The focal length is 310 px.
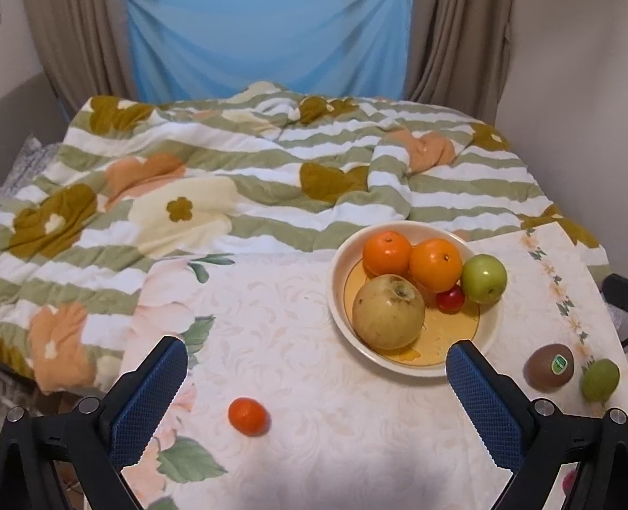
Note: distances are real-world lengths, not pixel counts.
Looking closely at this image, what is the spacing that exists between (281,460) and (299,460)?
1.6cm

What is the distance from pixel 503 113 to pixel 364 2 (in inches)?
31.96

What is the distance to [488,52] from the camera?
40.06 inches

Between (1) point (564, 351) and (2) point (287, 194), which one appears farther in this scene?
(2) point (287, 194)

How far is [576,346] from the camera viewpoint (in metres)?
0.28

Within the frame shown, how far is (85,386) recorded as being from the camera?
0.48m

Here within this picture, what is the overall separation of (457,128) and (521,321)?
892 millimetres

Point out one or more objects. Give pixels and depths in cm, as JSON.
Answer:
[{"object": "small tangerine", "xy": [248, 415], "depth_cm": 23.4}, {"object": "striped floral quilt", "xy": [220, 186], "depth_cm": 71.1}, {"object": "yellow-brown apple", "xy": [388, 311], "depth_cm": 26.3}, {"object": "cream bowl", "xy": [338, 296], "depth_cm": 32.6}, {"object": "white floral cloth", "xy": [321, 447], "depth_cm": 24.1}, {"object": "small red fruit", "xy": [450, 299], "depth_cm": 31.2}]

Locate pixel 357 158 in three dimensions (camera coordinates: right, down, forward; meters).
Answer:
(0.123, -0.272, 0.840)

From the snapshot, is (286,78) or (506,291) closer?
(506,291)

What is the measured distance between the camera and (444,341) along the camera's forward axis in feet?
0.99

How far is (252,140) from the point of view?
848 mm

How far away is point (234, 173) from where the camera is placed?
2.431 feet

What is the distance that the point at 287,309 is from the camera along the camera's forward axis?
338 millimetres

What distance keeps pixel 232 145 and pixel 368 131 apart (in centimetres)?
43.0

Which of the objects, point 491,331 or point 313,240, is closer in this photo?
point 491,331

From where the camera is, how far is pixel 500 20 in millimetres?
853

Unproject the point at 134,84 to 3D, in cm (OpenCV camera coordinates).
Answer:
(-82.2, -77.7, 108.0)
